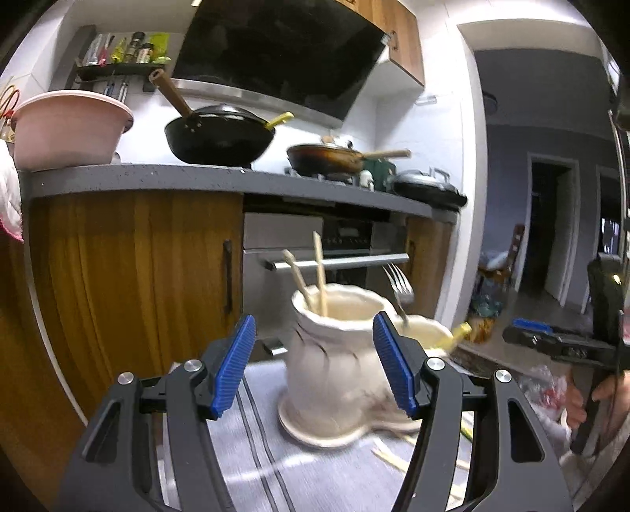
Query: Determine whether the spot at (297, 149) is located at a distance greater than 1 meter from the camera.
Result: nope
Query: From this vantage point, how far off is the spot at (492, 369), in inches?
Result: 39.8 inches
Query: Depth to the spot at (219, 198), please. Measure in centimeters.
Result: 43.1 centimeters
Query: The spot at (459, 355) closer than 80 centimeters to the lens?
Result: nope
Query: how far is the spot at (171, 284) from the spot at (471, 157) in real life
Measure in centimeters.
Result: 129.0 centimeters
